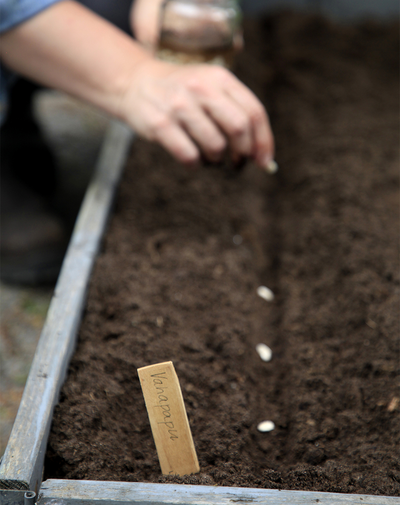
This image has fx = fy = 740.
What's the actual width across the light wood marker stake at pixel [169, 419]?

Maybe 1.1 inches.

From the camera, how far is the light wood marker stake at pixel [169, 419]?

I'd say 22.1 inches.

